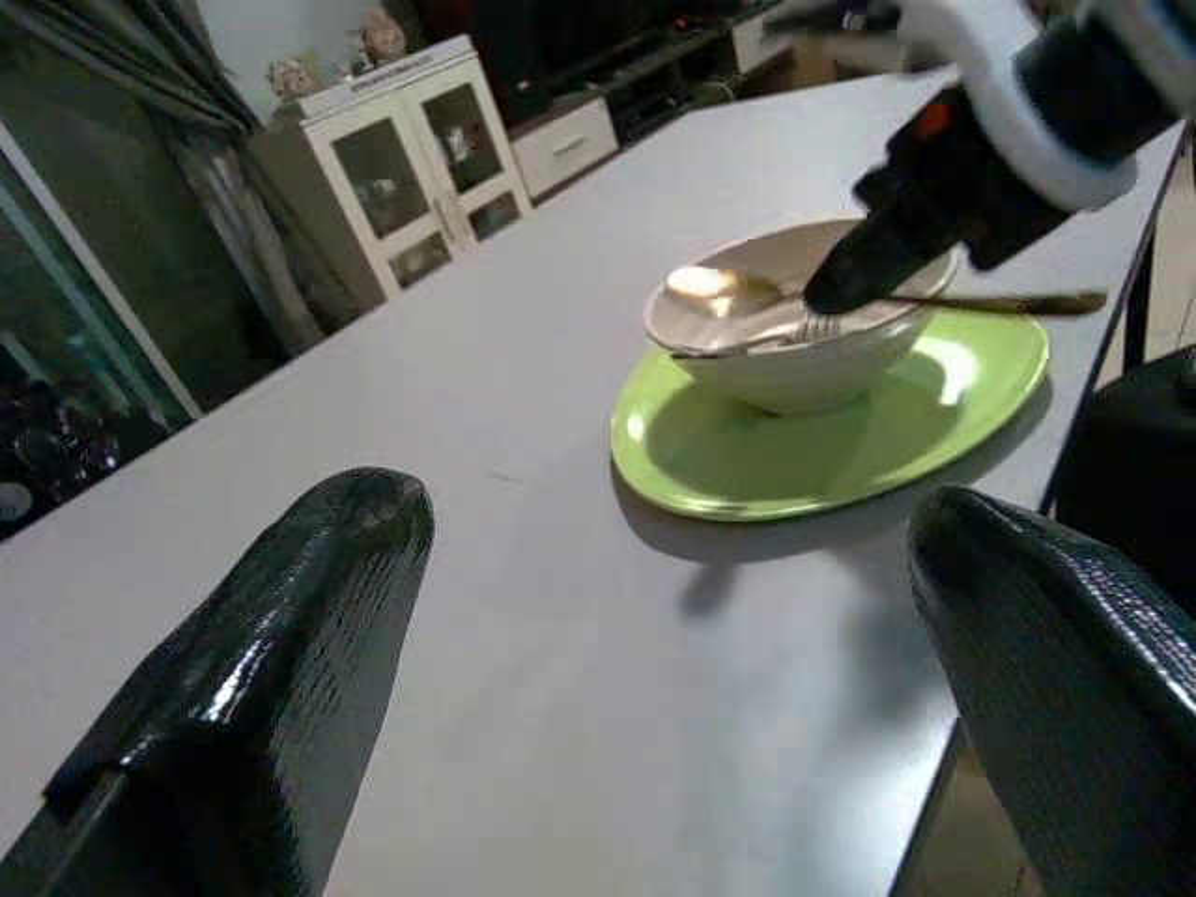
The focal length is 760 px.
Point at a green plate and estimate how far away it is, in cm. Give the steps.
Location: (703, 456)
Edges: (614, 448), (1033, 392)
Size in pixels = sqrt((1033 - 614)^2 + (448 - 392)^2) = 423 px
Actual size ≈ 19.6 cm
Distance from the camera = focal length * actual size / size in pixels = 760 * 19.6 / 423 = 35.2 cm
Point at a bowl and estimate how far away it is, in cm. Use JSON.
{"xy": [782, 378], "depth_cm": 34.9}
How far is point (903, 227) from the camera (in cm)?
26.4
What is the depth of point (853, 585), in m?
0.286
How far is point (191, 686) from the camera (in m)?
0.058
